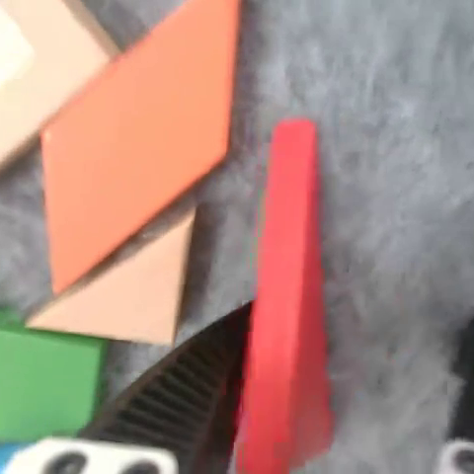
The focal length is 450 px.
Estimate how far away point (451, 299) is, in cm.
11.9
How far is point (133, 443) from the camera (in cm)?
7.7
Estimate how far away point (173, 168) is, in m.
0.089
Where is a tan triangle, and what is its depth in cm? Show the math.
Location: (130, 287)
Edge pixels: (109, 268), (158, 343)
Size in the image = sqrt((158 - 109)**2 + (343 - 268)**2) = 90 px
Real size ~ 2.2 cm
Distance = focal length * real size / size in the image = 450 * 2.2 / 90 = 11.0 cm
